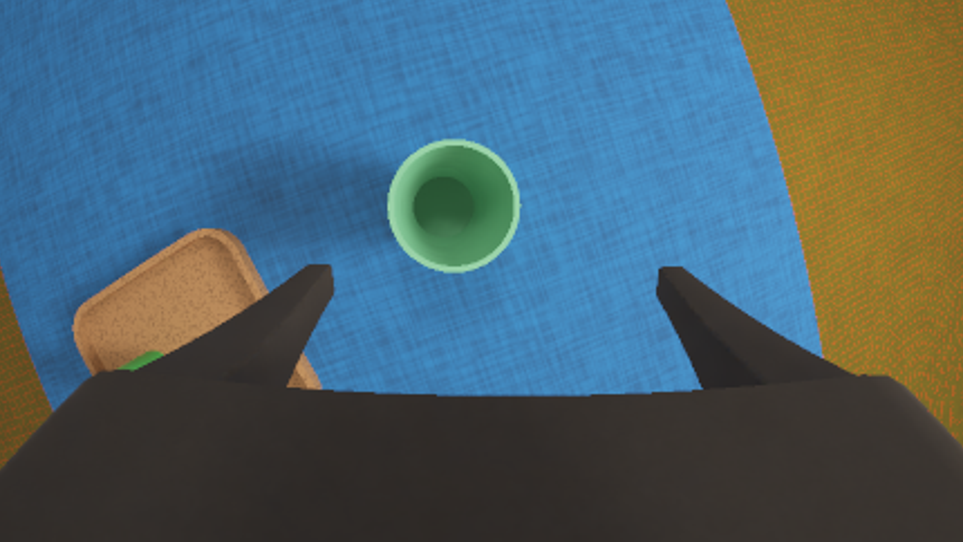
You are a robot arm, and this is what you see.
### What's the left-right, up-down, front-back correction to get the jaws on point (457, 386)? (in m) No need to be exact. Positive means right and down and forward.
[-0.03, 0.18, 0.20]

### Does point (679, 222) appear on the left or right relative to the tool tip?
right

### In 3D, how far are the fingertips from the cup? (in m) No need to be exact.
0.24

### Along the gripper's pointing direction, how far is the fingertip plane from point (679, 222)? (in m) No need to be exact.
0.26

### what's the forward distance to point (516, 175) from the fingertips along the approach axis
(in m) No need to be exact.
0.25

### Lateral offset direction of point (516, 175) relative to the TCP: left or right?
right

